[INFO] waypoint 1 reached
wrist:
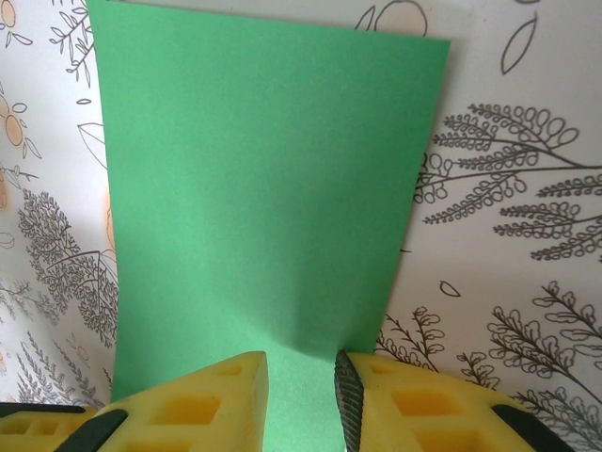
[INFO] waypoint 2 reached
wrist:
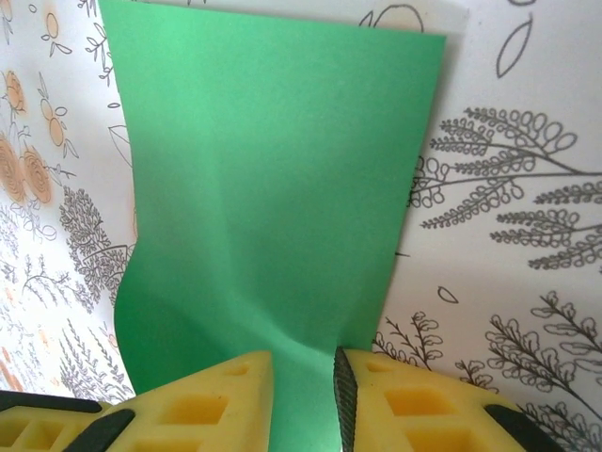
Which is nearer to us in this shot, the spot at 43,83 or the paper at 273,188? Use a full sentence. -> Between the spot at 43,83 and the paper at 273,188, the one more in the foreground is the paper at 273,188.
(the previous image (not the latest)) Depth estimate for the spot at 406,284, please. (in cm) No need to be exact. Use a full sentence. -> The z-distance from the camera to the spot at 406,284 is 8 cm.
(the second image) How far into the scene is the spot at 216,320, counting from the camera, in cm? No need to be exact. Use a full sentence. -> The spot at 216,320 sits 12 cm from the camera.
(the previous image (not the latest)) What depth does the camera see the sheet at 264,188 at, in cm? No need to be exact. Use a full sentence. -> The depth of the sheet at 264,188 is 9 cm.
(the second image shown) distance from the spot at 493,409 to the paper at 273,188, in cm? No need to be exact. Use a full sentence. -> The direct distance between the spot at 493,409 and the paper at 273,188 works out to 6 cm.
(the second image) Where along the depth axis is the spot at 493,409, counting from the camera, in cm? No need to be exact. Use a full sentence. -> The spot at 493,409 lies at roughly 6 cm from the camera.
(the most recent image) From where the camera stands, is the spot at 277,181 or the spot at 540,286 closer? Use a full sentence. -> Depth-wise, of the spot at 277,181 and the spot at 540,286, the nearer is the spot at 540,286.
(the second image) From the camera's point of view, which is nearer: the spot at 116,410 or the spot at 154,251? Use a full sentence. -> Between the spot at 116,410 and the spot at 154,251, the lens is nearest to the spot at 116,410.
